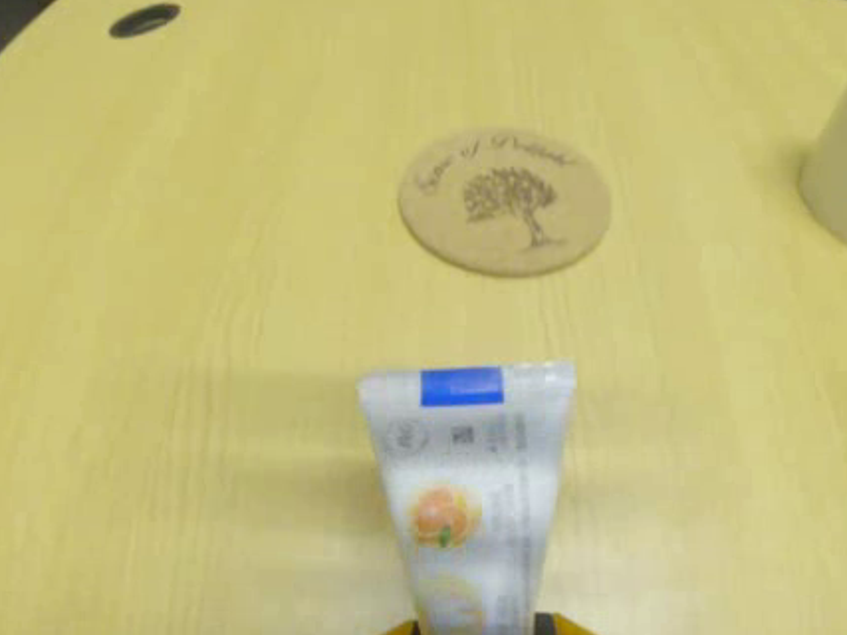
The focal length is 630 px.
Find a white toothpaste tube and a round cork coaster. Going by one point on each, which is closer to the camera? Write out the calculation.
White toothpaste tube: pixel (469, 423), depth ~ 10.9 cm
Round cork coaster: pixel (504, 189), depth ~ 28.1 cm
Depths: 10.9 < 28.1
Closer to the camera: white toothpaste tube
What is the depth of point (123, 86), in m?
0.325
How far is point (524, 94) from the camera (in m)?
0.325
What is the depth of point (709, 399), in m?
0.230
